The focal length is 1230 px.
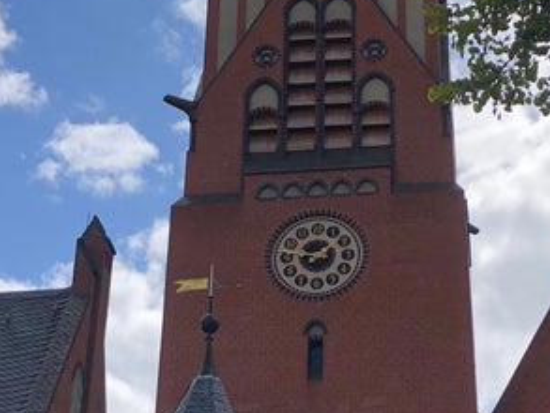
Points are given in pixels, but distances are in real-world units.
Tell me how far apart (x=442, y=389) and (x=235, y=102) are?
25.8 ft

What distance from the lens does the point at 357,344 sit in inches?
904

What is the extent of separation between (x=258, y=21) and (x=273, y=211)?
4.89 meters

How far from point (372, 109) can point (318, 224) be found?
2938mm

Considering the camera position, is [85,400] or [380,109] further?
[380,109]

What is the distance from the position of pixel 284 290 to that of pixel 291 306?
1.31ft

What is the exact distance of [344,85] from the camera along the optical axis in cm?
2600

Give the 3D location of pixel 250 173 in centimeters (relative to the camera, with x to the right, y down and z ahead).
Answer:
(-49, -67, 2511)

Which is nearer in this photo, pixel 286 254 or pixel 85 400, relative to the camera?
pixel 85 400

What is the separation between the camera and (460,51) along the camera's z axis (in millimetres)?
11120

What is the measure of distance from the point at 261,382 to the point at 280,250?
2745 mm

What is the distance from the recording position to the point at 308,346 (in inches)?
913

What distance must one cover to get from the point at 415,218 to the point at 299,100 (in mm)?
3838

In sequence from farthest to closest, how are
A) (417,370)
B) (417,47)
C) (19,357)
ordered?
1. (417,47)
2. (417,370)
3. (19,357)

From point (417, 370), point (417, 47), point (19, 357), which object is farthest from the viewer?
point (417, 47)

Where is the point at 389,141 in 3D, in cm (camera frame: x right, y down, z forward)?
(236, -133, 2520)

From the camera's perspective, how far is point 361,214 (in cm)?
2422

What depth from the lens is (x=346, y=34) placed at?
26573 mm

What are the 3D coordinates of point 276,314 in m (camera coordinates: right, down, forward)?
(0.04, 2.06, 23.49)

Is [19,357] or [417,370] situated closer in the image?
[19,357]

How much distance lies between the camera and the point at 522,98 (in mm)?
10981

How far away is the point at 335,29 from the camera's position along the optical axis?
2676 cm

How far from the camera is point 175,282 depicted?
951 inches
